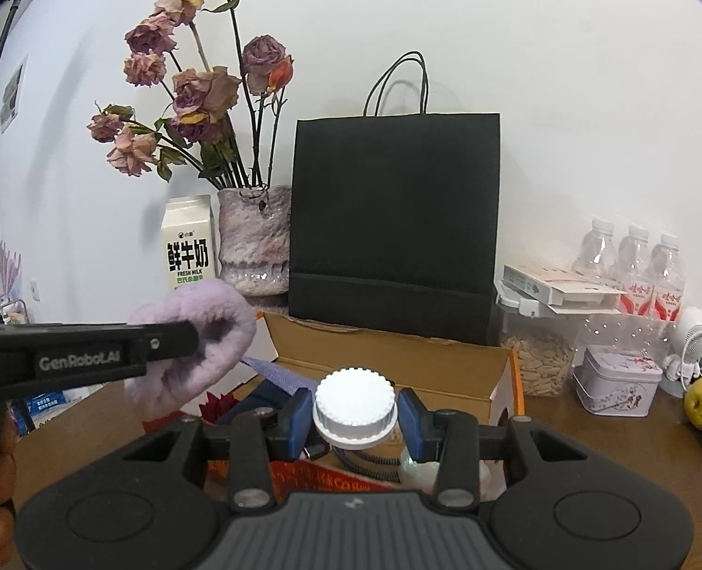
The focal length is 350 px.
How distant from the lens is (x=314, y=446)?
281 mm

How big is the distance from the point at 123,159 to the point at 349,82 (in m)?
0.340

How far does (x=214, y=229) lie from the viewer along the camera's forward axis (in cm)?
45.7

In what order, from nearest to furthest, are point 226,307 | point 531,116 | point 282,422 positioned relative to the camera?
point 282,422
point 226,307
point 531,116

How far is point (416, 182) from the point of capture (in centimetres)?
36.5

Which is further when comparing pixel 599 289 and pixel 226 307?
pixel 599 289

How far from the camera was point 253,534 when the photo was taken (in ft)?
0.139

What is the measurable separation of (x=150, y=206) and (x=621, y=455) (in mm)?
893

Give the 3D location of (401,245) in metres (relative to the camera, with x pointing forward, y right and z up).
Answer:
(0.387, 0.057, 0.045)

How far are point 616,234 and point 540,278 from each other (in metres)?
0.181

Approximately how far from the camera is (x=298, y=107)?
0.502 meters

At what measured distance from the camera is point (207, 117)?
34.0 cm

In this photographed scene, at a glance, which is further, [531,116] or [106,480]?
[531,116]

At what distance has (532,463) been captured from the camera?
0.060 m

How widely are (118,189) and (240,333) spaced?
0.740 metres

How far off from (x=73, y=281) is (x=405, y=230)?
1057 mm

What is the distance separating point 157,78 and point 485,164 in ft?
1.516

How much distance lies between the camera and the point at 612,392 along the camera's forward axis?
0.305m

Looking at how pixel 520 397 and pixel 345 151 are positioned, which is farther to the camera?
pixel 345 151

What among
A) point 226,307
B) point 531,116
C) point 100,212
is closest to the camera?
point 226,307

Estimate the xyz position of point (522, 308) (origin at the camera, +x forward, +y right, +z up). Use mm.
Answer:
(342, 184, -23)

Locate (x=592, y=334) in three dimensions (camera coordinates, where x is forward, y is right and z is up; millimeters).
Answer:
(367, 313, -57)

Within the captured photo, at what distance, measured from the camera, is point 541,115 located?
1.275ft
